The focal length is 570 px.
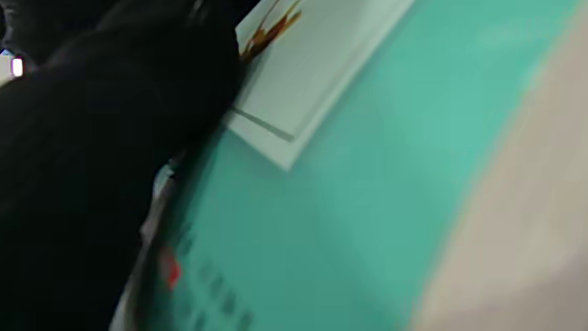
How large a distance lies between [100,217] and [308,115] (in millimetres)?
29

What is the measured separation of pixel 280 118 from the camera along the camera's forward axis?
0.252 ft

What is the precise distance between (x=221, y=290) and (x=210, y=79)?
0.035 metres

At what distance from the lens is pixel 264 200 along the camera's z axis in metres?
0.070

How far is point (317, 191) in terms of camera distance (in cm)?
6.4

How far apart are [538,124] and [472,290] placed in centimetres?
1.5

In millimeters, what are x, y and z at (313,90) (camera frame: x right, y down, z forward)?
(3, -10, 75)

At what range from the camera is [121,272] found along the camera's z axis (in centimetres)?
7.0

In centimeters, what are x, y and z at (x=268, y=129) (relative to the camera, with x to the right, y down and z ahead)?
(-0.4, -0.5, 7.8)

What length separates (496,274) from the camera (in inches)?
1.89

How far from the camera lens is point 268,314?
6.0cm

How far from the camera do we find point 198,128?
0.088m

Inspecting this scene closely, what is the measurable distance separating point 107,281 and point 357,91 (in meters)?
0.038

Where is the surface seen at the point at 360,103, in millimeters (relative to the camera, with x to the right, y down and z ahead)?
(8, -7, 66)

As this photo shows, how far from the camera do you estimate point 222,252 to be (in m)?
0.070

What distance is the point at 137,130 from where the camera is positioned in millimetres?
75

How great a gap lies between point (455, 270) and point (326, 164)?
0.070ft
